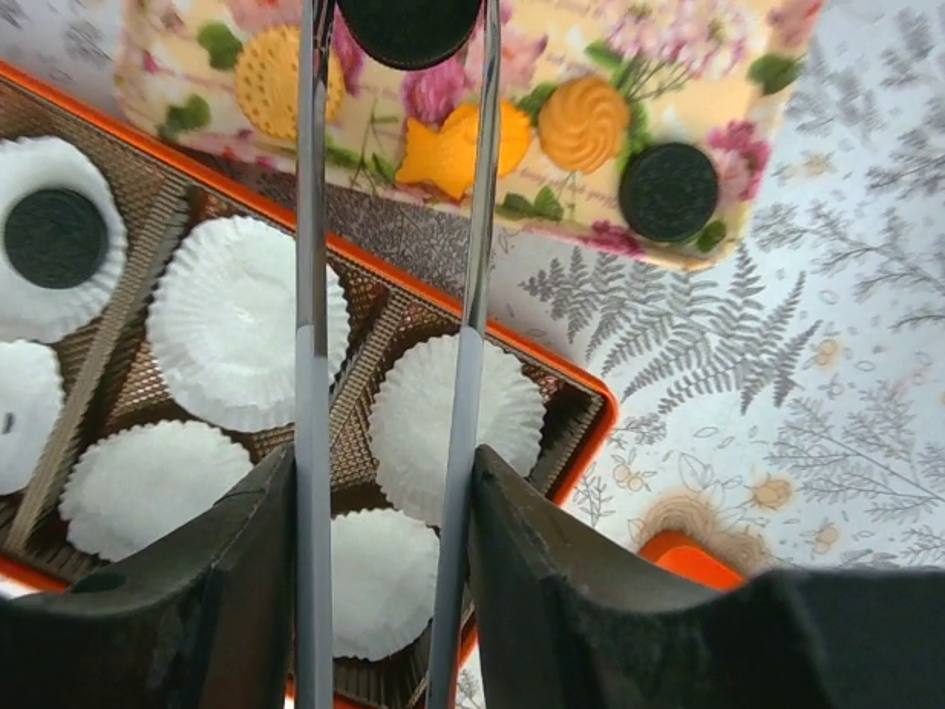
width of the tan swirl cookie located at x=584, y=121 (mm): 40
grip width for the dark cookie located at x=55, y=228 (mm): 46
depth reading for the dark cookie located at x=55, y=228 (mm): 299
distance from camera to the flowered rectangular tray located at x=696, y=57 (mm): 306
